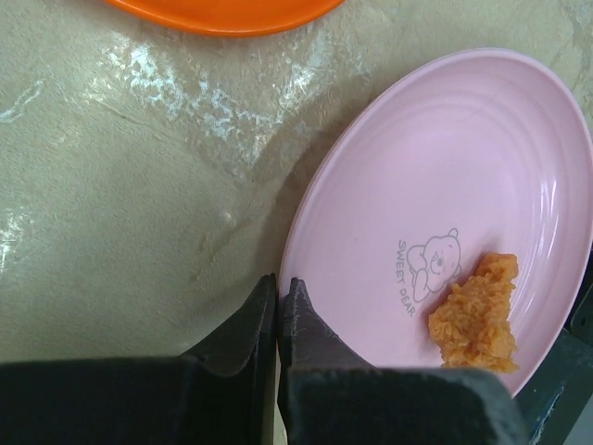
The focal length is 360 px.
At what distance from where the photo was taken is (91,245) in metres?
0.13

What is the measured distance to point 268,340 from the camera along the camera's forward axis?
0.289 feet

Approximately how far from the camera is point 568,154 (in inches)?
7.60

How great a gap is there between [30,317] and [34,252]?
2.4cm

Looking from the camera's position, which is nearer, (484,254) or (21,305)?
(21,305)

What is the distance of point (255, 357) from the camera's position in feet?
0.24

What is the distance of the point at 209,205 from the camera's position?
0.460ft

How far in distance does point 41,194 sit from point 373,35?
13.9 centimetres

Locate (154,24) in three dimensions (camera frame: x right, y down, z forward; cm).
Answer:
(-4.9, -6.6, 11.8)

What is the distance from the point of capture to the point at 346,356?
74mm

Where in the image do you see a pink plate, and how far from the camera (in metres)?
[445,176], 0.179 metres

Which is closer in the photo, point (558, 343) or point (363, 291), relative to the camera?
point (363, 291)

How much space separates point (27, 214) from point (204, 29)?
82mm

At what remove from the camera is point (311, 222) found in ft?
0.46

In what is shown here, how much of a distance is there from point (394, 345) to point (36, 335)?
0.522 feet

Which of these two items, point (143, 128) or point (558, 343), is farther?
point (558, 343)

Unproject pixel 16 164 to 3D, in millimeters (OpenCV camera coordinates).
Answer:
(-90, -19, 112)

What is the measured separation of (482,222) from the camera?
20.1cm
